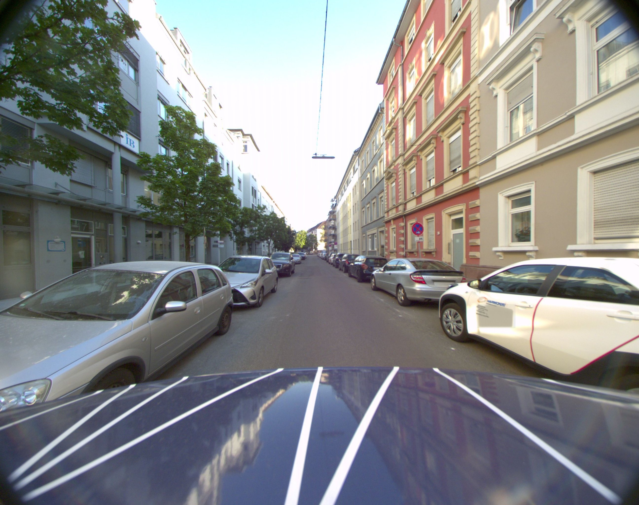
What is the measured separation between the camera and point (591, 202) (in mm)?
5550

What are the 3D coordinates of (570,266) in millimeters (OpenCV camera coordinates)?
(6624, 306, 5958)

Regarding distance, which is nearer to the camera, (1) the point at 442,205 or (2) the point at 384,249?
(1) the point at 442,205

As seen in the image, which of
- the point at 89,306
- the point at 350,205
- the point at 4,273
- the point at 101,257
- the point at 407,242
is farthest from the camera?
the point at 350,205

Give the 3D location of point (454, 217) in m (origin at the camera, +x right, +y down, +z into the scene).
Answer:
(6.62, -1.83, 11.10)

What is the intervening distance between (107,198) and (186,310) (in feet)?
39.6

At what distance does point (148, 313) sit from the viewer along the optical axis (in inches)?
100

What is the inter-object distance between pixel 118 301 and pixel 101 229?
14.4 meters

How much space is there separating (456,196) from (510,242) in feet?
11.0

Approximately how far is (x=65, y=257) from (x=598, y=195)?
1743 cm

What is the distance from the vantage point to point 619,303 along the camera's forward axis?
1890mm

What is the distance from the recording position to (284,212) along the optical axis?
76789mm

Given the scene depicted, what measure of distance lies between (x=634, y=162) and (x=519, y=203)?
3.24 meters

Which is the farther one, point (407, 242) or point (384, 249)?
point (384, 249)

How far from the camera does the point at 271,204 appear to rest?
55671 millimetres

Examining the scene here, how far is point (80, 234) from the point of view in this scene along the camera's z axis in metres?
11.6

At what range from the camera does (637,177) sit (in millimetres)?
4817

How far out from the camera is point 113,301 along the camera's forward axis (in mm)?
2630

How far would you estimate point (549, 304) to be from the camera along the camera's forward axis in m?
2.37

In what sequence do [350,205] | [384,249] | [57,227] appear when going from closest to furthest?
[57,227] < [384,249] < [350,205]

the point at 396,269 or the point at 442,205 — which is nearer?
the point at 396,269

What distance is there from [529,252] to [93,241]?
64.3 ft

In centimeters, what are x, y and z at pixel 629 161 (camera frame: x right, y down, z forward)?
(663, -201, 482)
